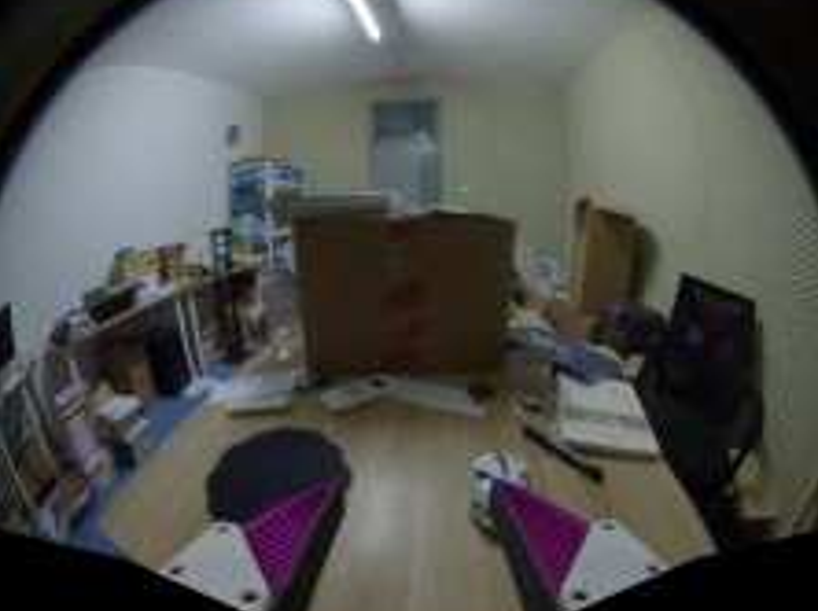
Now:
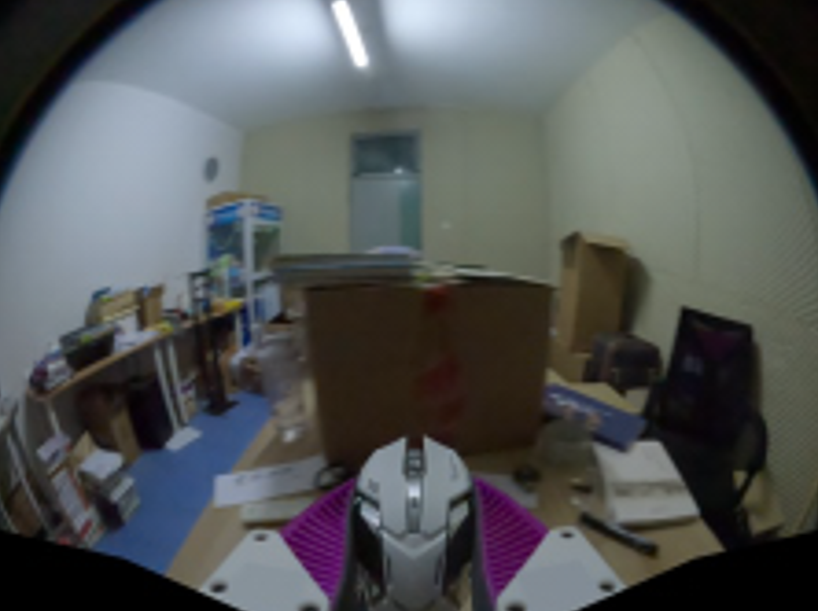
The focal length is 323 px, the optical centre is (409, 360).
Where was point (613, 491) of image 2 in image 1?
[564, 412]
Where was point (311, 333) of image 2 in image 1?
[298, 261]
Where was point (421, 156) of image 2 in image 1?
[441, 122]
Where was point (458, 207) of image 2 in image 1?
[478, 172]
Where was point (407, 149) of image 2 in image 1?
[428, 115]
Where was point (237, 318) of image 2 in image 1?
[258, 273]
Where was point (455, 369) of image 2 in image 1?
[418, 289]
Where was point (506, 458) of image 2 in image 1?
[469, 377]
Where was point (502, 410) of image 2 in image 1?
[465, 331]
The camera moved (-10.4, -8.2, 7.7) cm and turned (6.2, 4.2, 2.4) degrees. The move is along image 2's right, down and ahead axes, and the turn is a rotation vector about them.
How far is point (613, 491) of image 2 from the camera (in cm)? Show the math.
In image 1: (564, 412)
Lens distortion: too large to triangulate
Estimated depth ≈ 40.5 cm
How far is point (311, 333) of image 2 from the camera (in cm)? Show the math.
In image 1: (298, 261)
Lens distortion: too large to triangulate
Estimated depth ≈ 46.9 cm
